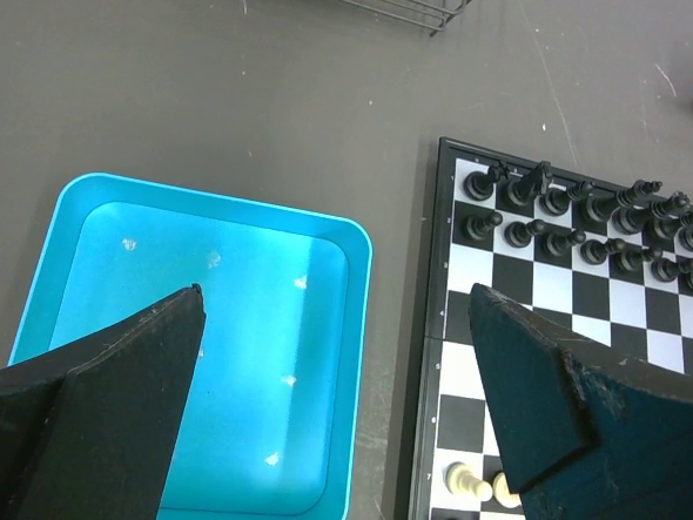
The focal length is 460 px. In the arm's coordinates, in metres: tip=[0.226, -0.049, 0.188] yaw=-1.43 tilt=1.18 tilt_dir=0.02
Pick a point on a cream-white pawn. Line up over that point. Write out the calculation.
Cream-white pawn: at (462, 481)
Where the gripper would land: (268, 338)
Error right in the image: about 0.122 m
Error up in the image: about -0.090 m
Image right, in the arm's axes = (cos(yaw), sin(yaw)) = (cos(-1.43), sin(-1.43)) = (0.140, -0.990)
Image up, in the arm's axes = (-sin(yaw), cos(yaw)) = (0.990, 0.140)
Move = error right * image right + error up * image up = 0.122 * (0.140, -0.990) + (-0.090) * (0.990, 0.140) = (-0.072, -0.133) m
Goal = tip + move = (0.226, -0.049) + (-0.072, -0.133) = (0.154, -0.182) m
Length of the move = sqrt((-0.072)^2 + (-0.133)^2) = 0.151 m
Lined up to begin with (within 0.02 m)? 0.151 >= 0.02, so no
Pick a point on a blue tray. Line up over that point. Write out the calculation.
Blue tray: at (263, 450)
Where the gripper would land: (268, 338)
Error right in the image: about -0.001 m
Error up in the image: about -0.071 m
Image right, in the arm's axes = (cos(yaw), sin(yaw)) = (cos(-1.43), sin(-1.43)) = (0.140, -0.990)
Image up, in the arm's axes = (-sin(yaw), cos(yaw)) = (0.990, 0.140)
Move = error right * image right + error up * image up = -0.001 * (0.140, -0.990) + (-0.071) * (0.990, 0.140) = (-0.070, -0.009) m
Goal = tip + move = (0.226, -0.049) + (-0.070, -0.009) = (0.156, -0.058) m
Length of the move = sqrt((-0.070)^2 + (-0.009)^2) = 0.071 m
Lined up to begin with (within 0.02 m)? 0.071 >= 0.02, so no
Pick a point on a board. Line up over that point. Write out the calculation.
Board: at (634, 313)
Where the gripper would land: (268, 338)
Error right in the image: about 0.292 m
Error up in the image: about 0.022 m
Image right, in the arm's axes = (cos(yaw), sin(yaw)) = (cos(-1.43), sin(-1.43)) = (0.140, -0.990)
Image up, in the arm's axes = (-sin(yaw), cos(yaw)) = (0.990, 0.140)
Move = error right * image right + error up * image up = 0.292 * (0.140, -0.990) + 0.022 * (0.990, 0.140) = (0.063, -0.286) m
Goal = tip + move = (0.226, -0.049) + (0.063, -0.286) = (0.289, -0.335) m
Length of the move = sqrt(0.063^2 + (-0.286)^2) = 0.293 m
Lined up to begin with (within 0.02 m)? 0.293 >= 0.02, so no
